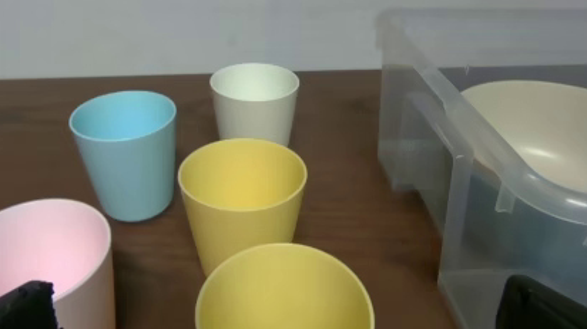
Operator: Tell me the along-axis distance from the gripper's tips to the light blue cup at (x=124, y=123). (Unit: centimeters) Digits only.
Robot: 26.2
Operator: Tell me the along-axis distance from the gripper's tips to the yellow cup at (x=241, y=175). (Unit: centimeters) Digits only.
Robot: 20.3
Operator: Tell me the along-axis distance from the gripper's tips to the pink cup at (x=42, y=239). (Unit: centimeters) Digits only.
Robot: 13.6
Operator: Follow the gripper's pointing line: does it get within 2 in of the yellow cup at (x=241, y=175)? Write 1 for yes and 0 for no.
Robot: 0
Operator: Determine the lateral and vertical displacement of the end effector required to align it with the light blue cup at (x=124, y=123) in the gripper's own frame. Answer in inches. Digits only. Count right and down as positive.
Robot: [-4.4, 3.0]
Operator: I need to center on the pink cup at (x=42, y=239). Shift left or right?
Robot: left
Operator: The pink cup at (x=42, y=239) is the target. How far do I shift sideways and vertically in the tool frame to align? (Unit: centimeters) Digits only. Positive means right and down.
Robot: [-12.6, 9.3]
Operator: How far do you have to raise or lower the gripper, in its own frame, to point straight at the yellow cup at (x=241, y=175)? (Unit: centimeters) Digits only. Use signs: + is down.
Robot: 9.0
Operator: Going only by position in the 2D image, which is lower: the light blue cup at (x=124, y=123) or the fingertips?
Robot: the fingertips
